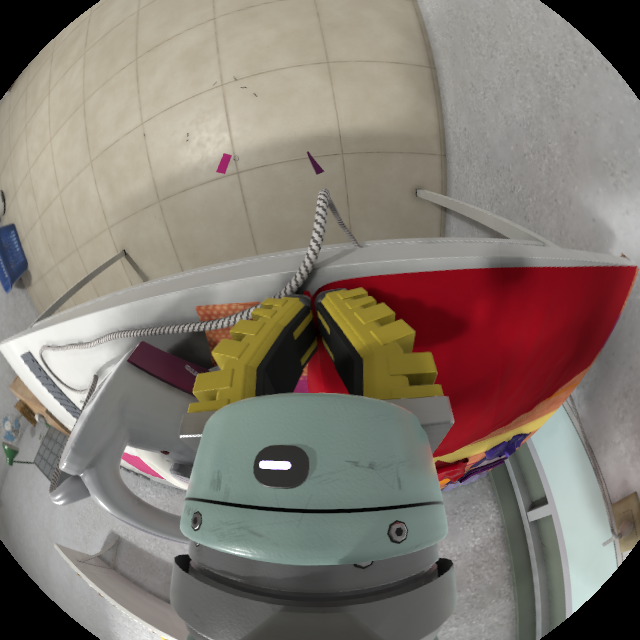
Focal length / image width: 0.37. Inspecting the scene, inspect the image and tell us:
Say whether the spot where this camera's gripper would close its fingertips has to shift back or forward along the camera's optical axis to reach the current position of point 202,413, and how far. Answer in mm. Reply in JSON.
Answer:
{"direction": "back", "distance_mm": 57}

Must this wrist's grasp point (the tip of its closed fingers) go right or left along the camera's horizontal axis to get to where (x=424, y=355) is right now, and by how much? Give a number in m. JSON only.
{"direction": "right", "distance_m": 0.036}

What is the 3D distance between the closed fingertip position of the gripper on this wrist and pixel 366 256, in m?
0.047

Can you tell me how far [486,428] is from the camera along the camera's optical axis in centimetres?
24.4

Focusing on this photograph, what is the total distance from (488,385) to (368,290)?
0.168m

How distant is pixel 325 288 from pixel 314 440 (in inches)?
3.54

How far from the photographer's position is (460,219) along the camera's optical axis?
706 millimetres

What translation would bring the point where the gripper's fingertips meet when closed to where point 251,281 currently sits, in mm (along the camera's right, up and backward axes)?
(-35, 25, -3)

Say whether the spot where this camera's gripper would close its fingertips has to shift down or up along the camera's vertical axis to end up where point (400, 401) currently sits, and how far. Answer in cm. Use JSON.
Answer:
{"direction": "down", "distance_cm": 1.7}

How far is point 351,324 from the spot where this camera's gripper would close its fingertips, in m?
0.032

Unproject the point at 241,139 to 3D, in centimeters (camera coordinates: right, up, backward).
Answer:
(-28.7, 66.1, -64.3)

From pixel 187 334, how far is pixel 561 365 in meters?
0.393

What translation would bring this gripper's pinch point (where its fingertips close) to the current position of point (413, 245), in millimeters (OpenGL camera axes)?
(58, 49, -11)

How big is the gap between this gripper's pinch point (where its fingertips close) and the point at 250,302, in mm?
42

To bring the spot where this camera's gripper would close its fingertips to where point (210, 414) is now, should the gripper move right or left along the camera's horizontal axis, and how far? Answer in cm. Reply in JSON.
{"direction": "left", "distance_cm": 3.1}

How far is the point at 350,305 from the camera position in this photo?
9.9 centimetres

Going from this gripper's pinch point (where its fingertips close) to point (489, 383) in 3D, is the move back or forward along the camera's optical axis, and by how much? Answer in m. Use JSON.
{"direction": "forward", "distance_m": 0.059}

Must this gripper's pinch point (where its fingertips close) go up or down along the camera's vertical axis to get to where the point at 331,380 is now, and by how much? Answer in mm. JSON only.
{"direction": "down", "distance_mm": 34}

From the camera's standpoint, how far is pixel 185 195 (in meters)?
0.755

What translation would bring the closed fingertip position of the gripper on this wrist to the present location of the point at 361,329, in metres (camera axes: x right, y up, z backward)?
(0.017, 0.001, 0.032)
